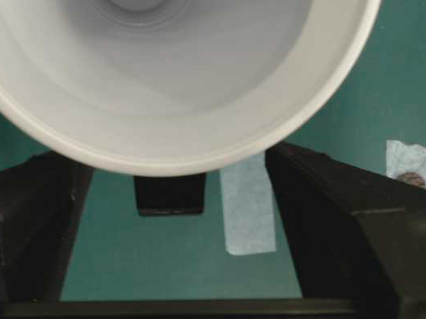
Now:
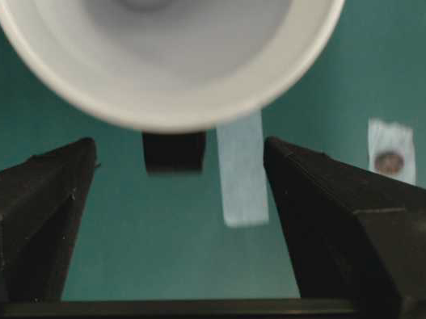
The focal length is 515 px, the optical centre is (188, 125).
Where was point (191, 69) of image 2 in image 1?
[192, 87]
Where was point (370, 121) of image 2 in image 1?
[389, 141]
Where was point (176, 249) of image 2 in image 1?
[173, 280]
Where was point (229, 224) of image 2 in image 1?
[232, 251]
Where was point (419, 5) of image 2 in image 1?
out of view
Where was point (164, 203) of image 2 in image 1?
[159, 230]
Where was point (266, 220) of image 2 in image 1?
[273, 247]
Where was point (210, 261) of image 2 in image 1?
[211, 293]
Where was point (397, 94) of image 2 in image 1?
[418, 108]
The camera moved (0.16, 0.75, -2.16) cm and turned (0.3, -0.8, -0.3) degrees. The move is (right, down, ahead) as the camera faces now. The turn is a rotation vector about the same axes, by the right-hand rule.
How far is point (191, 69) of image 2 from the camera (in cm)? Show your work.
Match in image 1: (192, 87)
Lens distortion: small
With the camera's turn undone = (192, 87) rotated by (-0.3, 0.8, 0.3) degrees = (199, 90)
Parallax in y = 90 - 69 = 21 px
Pixels from centre = 90 - 125 = -35 px
Depth = (focal length * move down - pixels from centre * move ahead) / parallax = (515 * 0.75 - (-35) * (-2.16)) / 21 = (386.25 - 75.6) / 21 = 310.65 / 21 = 14.8 cm
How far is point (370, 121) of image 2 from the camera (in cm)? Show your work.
Match in image 1: (389, 141)
Lens distortion: small
With the camera's turn undone = (389, 141) rotated by (-0.3, 0.8, 0.3) degrees = (397, 145)
Parallax in x = 397 - 370 = 27 px
Pixels from centre = 397 - 188 = 209 px
Depth = (focal length * move right - pixels from centre * move ahead) / parallax = (515 * 0.16 - 209 * (-2.16)) / 27 = (82.4 - (-451.44)) / 27 = 533.84 / 27 = 19.8 cm
